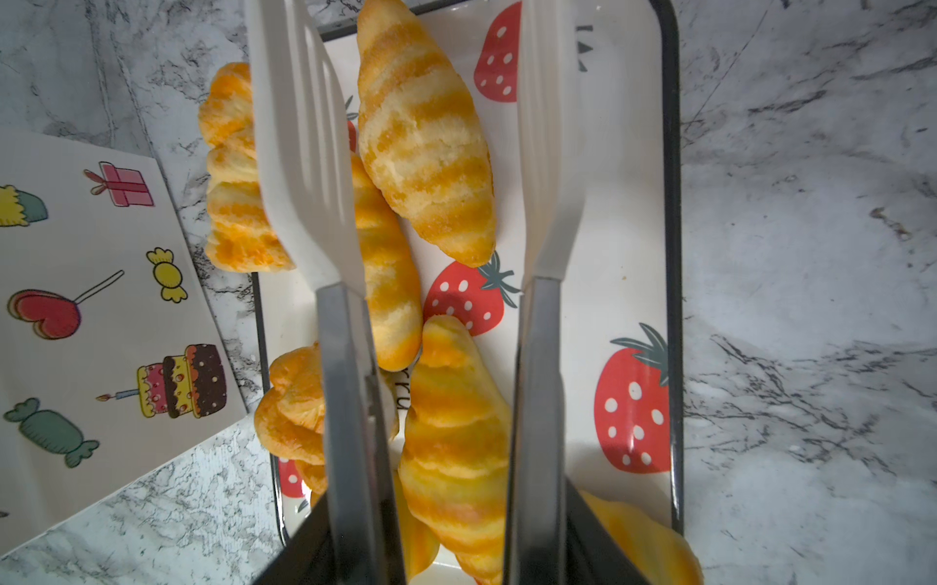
Is the tray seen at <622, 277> still farther away than 200 millimetres along the line the tool tip is pointing? Return JSON. Answer: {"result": false}
How far left or right of the fingertips is the bread seen at <421, 139>? In mm, please. Return JSON. Use signs: + is right. Answer: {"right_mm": -14}
Measure how far the bread seen at <421, 139> sits above or below the gripper's centerline in the wrist view. In mm, please. Return JSON. Positive means down. Answer: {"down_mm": -74}
Tell me the horizontal and vertical moves to align the end effector with the tray. In mm, please. Return JSON. Positive means right and down. Answer: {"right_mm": 96, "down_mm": -8}
